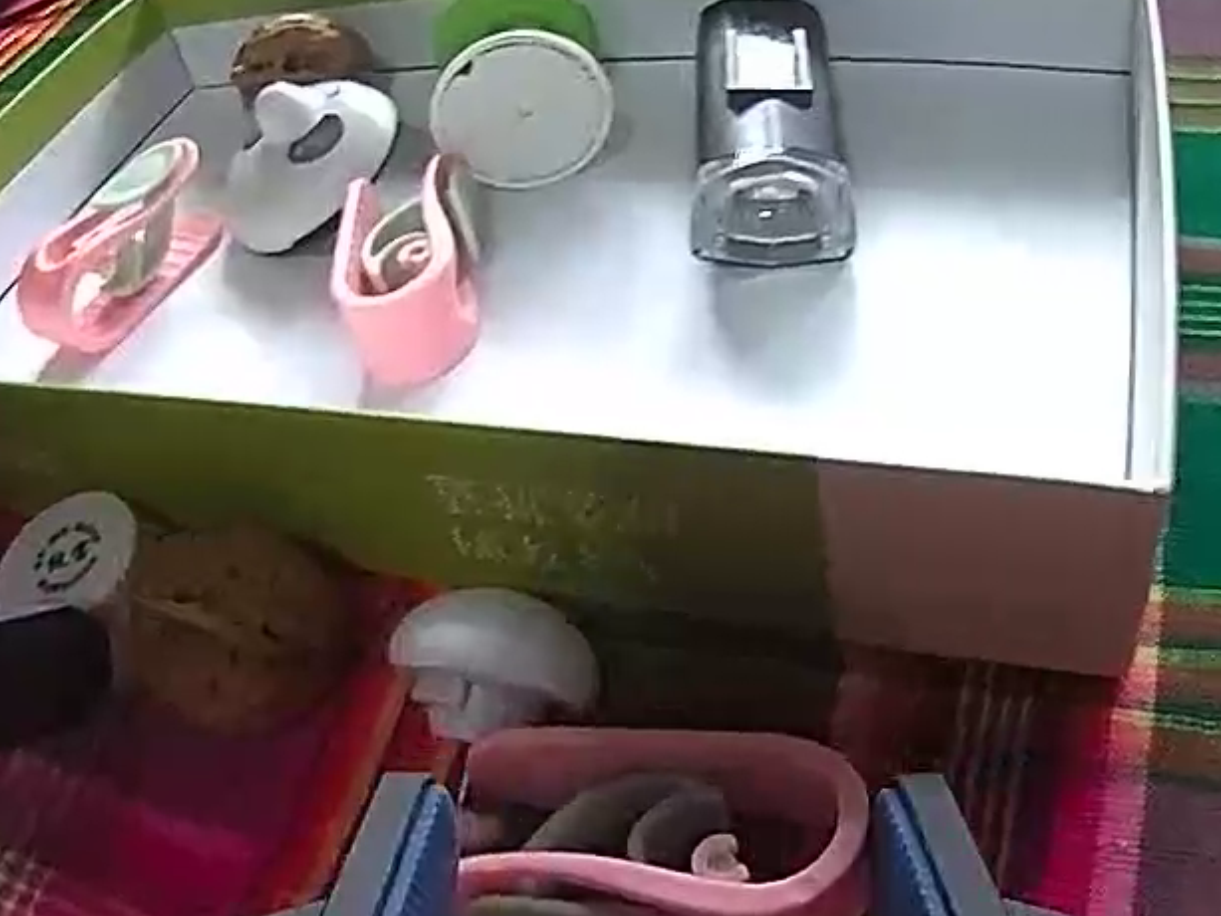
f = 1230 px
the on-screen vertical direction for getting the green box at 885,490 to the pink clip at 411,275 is up
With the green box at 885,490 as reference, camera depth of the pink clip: farther.
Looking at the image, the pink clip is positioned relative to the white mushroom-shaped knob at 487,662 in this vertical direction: up.
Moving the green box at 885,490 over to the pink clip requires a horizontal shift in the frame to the left.
